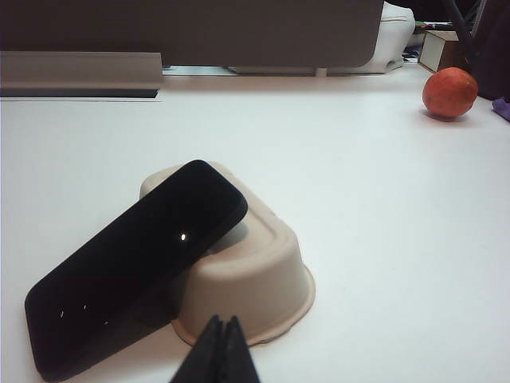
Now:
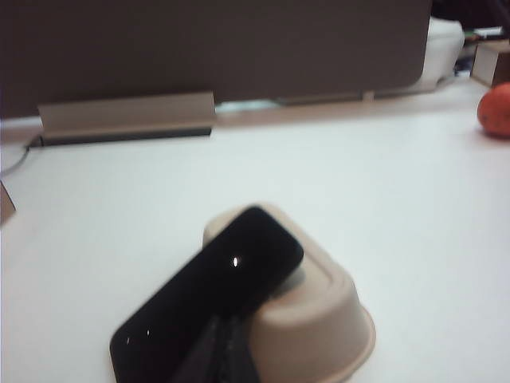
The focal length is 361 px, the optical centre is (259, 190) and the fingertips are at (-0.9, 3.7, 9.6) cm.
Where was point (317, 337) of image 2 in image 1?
[256, 290]
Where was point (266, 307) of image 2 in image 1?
[203, 260]
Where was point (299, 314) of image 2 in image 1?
[238, 267]
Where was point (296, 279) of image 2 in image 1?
[237, 234]
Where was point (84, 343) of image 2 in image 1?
out of view
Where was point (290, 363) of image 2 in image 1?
[226, 318]
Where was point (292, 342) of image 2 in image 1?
[230, 295]
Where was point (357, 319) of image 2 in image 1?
[298, 274]
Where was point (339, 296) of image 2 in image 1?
[282, 251]
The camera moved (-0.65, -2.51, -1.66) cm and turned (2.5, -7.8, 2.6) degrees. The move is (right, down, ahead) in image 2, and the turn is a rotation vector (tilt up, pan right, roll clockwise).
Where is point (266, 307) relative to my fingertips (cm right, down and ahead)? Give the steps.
Match in image 1: (203, 260)
Lens distortion: small
Without the rotation = (203, 260) rotated by (-2.5, 7.8, -2.6) degrees = (256, 277)
Shift in y = 277 - 307 = -30 px
Pixels from centre = 277 - 190 = 87 px
Depth = (focal length * move down - pixels from centre * move ahead) / shift = (361 * (-2.51) - 87 * (-1.66)) / (-30) = (-906.11 - (-144.42)) / (-30) = -761.69 / (-30) = 25.4 cm
Right of the camera = (x - centre x) * depth / focal length = (266 - 259) * 25.4 / 361 = 0.5 cm
Down from the camera = (y - centre y) * depth / focal length = (307 - 190) * 25.4 / 361 = 8.2 cm
Offset = (right, down, depth) - fingertips = (0.5, 8.2, 25.4) - (-0.9, 3.7, 9.6) = (1.4, 4.5, 15.8) cm
Between the fingers? no
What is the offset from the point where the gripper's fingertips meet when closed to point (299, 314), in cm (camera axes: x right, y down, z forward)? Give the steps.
Match in image 1: (238, 267)
Lens distortion: small
Without the rotation = (238, 267) rotated by (-2.5, 7.8, -2.6) degrees = (291, 284)
Shift in y = 284 - 314 = -30 px
Pixels from centre = 284 - 190 = 94 px
Depth = (focal length * move down - pixels from centre * move ahead) / shift = (361 * (-2.51) - 94 * (-1.66)) / (-30) = (-906.11 - (-156.04)) / (-30) = -750.07 / (-30) = 25.0 cm
Right of the camera = (x - centre x) * depth / focal length = (299 - 259) * 25.0 / 361 = 2.8 cm
Down from the camera = (y - centre y) * depth / focal length = (314 - 190) * 25.0 / 361 = 8.6 cm
Offset = (right, down, depth) - fingertips = (2.8, 8.6, 25.0) - (-0.9, 3.7, 9.6) = (3.7, 4.9, 15.4) cm
Between the fingers? no
